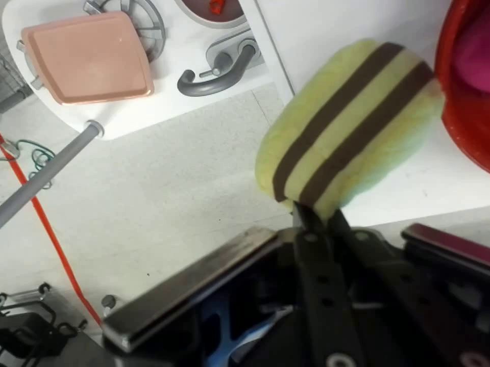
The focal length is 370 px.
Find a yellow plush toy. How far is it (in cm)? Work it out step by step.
Location: (348, 129)
Opposite edges: (280, 202), (418, 56)
Size in the image = sqrt((418 - 280)**2 + (202 - 56)**2) = 201 px
Real size ~ 7.6 cm
Distance = focal length * real size / size in the image = 370 * 7.6 / 201 = 14.0 cm
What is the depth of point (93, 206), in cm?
161.0
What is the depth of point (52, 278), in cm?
204.5
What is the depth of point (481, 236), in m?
1.228
